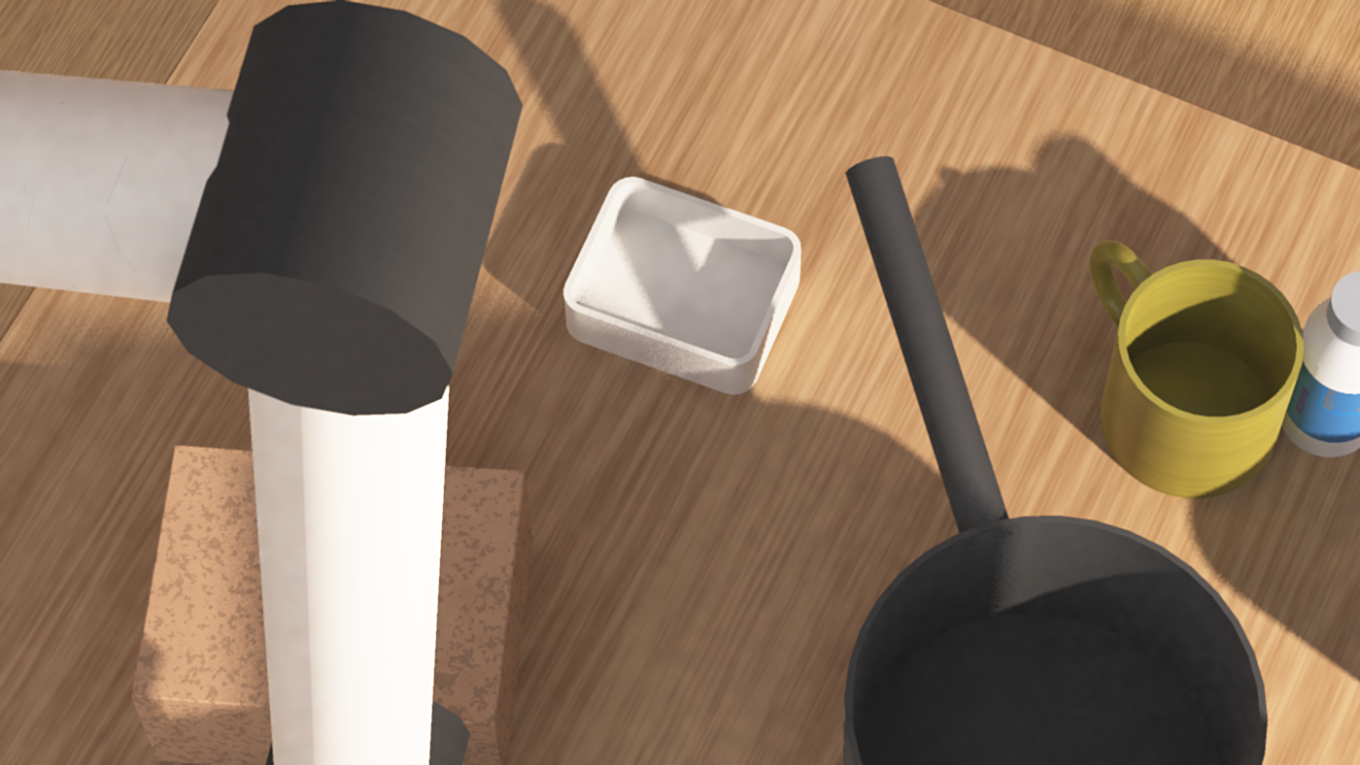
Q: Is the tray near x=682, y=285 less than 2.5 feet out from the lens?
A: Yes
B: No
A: B: No
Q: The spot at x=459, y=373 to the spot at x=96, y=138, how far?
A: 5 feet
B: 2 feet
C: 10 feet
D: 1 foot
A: B: 2 feet
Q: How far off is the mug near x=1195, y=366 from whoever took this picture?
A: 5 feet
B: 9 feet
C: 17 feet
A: A: 5 feet
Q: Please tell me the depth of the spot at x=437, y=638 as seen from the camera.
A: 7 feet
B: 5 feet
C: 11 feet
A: B: 5 feet
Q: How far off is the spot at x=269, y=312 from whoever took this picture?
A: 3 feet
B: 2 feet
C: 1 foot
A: A: 3 feet
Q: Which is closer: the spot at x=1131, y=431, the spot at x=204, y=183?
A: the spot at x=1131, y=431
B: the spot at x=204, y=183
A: B: the spot at x=204, y=183
